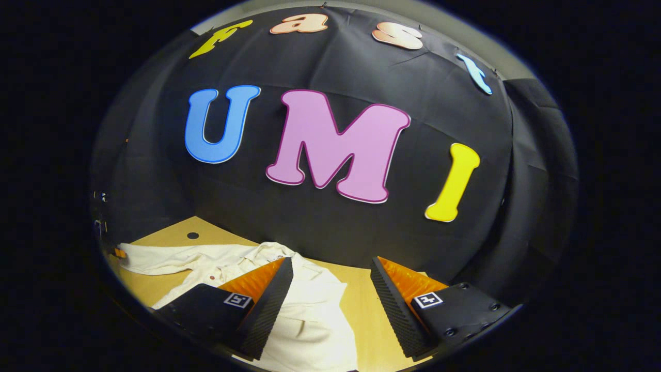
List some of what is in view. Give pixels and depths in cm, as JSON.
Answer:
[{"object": "counter", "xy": [366, 310], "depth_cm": 37.0}, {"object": "garment", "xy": [310, 315], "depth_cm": 29.5}]

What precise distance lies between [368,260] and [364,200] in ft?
0.929

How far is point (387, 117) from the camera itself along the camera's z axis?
0.413 metres

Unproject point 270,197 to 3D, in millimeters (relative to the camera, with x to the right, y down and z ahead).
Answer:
(-194, 25, 503)

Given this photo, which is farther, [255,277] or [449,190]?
[449,190]

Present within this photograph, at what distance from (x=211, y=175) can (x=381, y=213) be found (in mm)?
611

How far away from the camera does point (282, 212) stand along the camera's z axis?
0.524 m

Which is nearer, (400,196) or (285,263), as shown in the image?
(285,263)

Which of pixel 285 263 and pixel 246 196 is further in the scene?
pixel 246 196

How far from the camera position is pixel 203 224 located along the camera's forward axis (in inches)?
22.50

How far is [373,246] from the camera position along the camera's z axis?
1.786 ft

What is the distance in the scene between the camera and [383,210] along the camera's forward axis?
1.631 feet

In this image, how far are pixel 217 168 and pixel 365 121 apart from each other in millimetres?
513

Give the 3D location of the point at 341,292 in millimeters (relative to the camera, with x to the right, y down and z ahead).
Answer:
(30, 358, 420)

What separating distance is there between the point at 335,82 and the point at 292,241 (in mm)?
621

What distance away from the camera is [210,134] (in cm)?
42.4

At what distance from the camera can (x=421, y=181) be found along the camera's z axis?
18.49 inches

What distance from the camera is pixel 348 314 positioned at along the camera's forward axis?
1.127 ft
